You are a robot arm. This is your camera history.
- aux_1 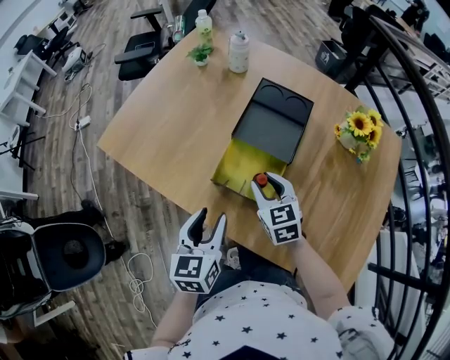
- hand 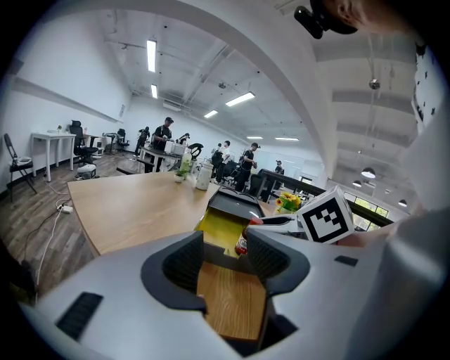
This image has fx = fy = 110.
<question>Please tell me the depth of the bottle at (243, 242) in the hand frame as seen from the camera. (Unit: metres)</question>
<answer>0.23 m</answer>
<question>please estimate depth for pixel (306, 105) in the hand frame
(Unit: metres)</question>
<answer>1.23 m</answer>
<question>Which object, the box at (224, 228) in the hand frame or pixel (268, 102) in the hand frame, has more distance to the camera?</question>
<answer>pixel (268, 102) in the hand frame</answer>
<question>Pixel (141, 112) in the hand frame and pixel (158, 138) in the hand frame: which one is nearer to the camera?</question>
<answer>pixel (158, 138) in the hand frame</answer>
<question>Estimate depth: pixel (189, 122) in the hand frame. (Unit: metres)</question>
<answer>5.13 m</answer>
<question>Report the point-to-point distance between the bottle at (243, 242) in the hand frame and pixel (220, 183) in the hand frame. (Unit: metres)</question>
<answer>4.33 m</answer>
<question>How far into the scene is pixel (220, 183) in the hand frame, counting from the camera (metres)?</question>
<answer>4.55 m</answer>
